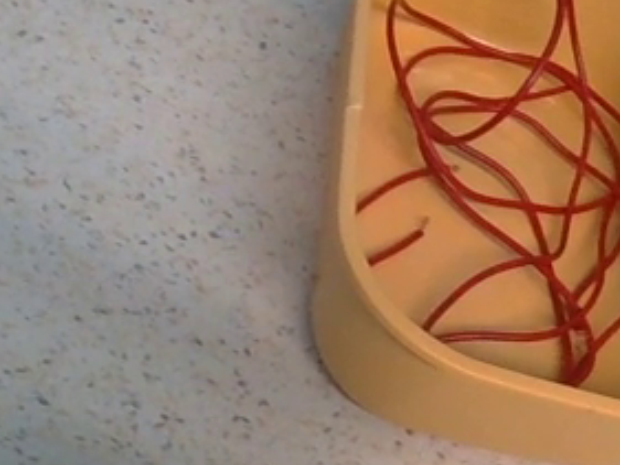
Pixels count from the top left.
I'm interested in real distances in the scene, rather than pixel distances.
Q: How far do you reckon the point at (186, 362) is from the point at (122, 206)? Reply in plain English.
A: Taking depth into account, the point at (186, 362) and the point at (122, 206) are 6.7 cm apart.
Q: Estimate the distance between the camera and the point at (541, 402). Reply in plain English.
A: The z-distance from the camera to the point at (541, 402) is 24.3 cm.
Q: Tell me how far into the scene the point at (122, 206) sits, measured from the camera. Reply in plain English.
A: The point at (122, 206) lies at roughly 31.6 cm from the camera.
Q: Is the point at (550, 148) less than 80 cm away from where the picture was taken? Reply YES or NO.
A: YES
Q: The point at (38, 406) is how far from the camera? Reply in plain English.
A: The camera sees the point at (38, 406) at a depth of 26.0 cm.
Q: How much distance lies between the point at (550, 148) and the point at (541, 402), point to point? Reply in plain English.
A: The distance from the point at (550, 148) to the point at (541, 402) is 18.9 cm.
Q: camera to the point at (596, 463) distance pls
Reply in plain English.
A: Along the camera's viewing axis, the point at (596, 463) is 29.0 cm out.
